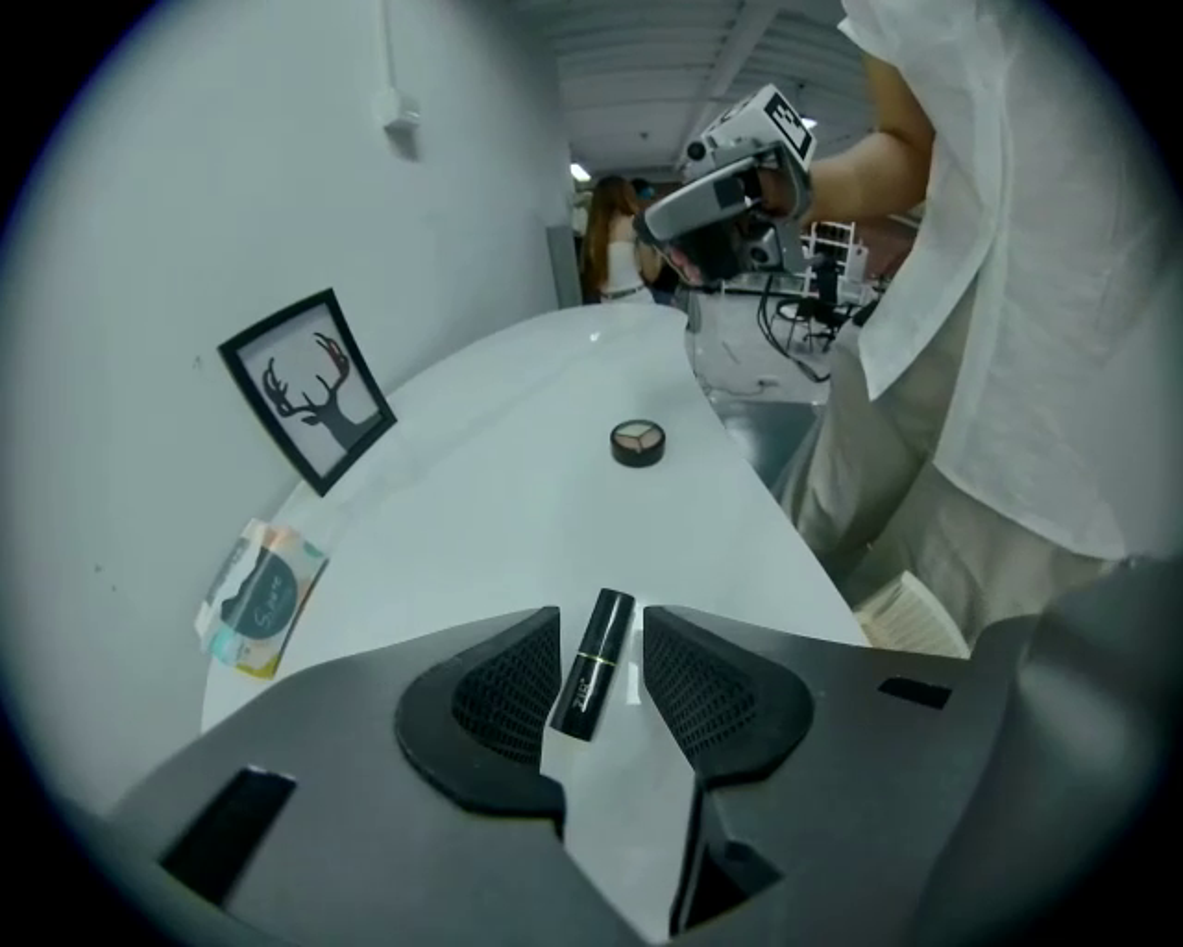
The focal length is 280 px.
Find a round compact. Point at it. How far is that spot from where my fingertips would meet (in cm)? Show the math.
Where the fingertips would meet: pixel (617, 602), depth ≈ 11.0 cm
Round compact: pixel (638, 442), depth ≈ 23.6 cm
Ahead = object depth - fingertip depth = 23.6 - 11.0 = 12.6 cm
Right of the fingertips ≈ 2.7 cm
Down from the fingertips ≈ -8.0 cm
Total distance = √(ahead² + right² + down²) = √(12.6² + 2.7² + (-8.0)²) = 15.2 cm
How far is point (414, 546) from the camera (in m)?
0.20
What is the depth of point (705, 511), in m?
0.20
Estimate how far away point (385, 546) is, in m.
0.20
